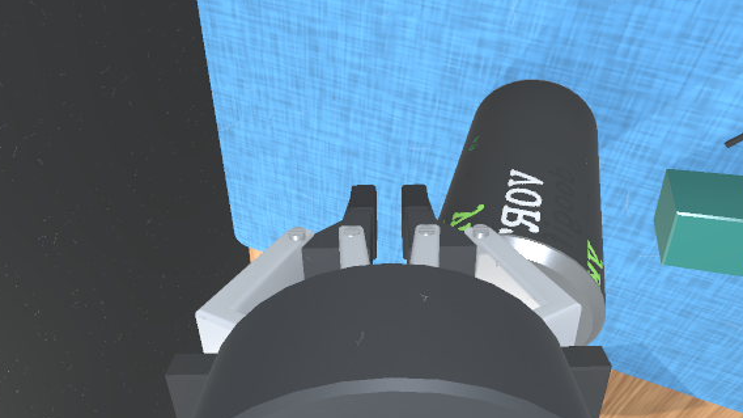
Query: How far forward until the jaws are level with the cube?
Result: about 45 mm
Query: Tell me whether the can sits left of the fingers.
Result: no
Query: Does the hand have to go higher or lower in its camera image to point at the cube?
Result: down
